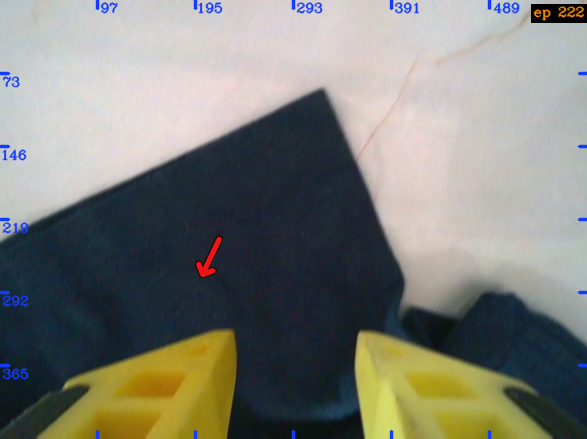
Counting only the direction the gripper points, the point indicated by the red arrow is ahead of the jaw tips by 2.7 cm.
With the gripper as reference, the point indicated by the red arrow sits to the left.
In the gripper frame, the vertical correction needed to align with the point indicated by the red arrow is 0.4 cm up.
